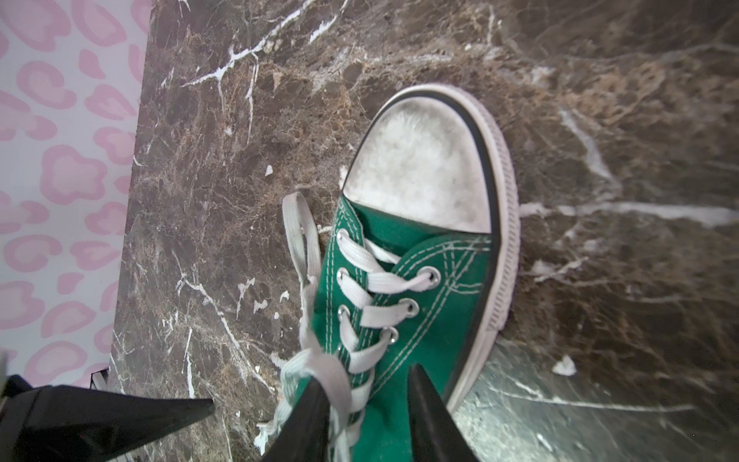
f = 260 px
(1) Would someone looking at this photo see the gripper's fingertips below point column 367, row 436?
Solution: No.
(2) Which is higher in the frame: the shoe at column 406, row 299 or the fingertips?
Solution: The shoe at column 406, row 299 is higher in the frame.
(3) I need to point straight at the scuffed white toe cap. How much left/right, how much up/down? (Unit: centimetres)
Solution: It needs 2.1 centimeters right and 5.9 centimeters up.
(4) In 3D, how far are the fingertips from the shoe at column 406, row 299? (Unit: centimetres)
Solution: approx 3.4 centimeters
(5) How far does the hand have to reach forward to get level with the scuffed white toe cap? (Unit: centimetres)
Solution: That'd be 4.3 centimeters.
